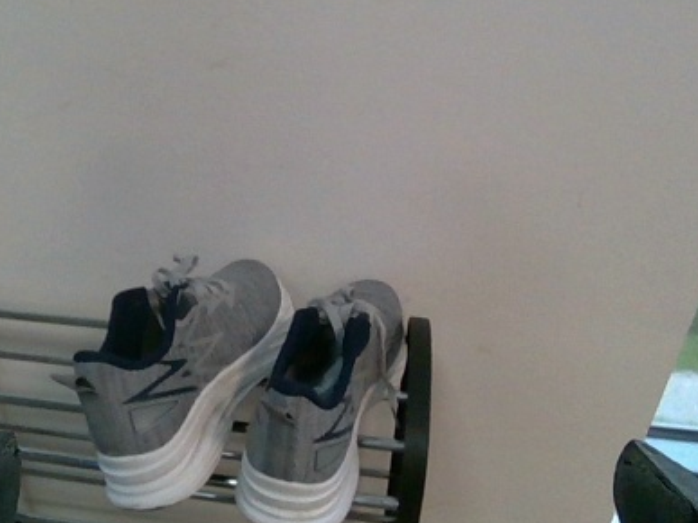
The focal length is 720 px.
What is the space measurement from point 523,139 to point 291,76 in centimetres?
18.7

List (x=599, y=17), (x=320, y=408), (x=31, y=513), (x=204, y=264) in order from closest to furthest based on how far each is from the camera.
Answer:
1. (x=320, y=408)
2. (x=599, y=17)
3. (x=204, y=264)
4. (x=31, y=513)

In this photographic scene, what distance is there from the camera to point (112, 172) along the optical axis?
24.28 inches

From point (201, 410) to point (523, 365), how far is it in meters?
0.345

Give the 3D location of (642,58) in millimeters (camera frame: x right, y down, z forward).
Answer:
(207, -144, 547)

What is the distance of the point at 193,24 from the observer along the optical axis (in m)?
0.550

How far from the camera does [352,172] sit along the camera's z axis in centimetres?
60.3

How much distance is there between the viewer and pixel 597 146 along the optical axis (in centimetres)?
58.1

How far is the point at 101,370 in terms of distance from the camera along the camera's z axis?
42.4cm

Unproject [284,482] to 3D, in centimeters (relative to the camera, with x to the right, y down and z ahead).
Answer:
(-4.1, 13.9, 44.3)

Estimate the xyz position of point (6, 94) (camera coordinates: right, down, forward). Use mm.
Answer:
(-293, -144, 590)

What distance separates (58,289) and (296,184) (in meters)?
0.273

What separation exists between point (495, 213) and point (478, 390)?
0.618 ft

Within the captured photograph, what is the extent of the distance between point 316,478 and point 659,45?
38.5 centimetres

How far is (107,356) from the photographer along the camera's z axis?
43.1 centimetres

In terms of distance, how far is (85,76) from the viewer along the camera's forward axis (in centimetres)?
57.7

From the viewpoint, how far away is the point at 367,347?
1.660 feet

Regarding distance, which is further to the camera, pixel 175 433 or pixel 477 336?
pixel 477 336

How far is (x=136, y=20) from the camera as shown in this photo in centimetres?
55.2

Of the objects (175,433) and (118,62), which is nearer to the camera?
(175,433)

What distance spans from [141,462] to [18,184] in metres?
0.328

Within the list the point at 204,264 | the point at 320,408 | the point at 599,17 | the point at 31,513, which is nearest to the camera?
the point at 320,408

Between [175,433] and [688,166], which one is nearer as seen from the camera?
[175,433]
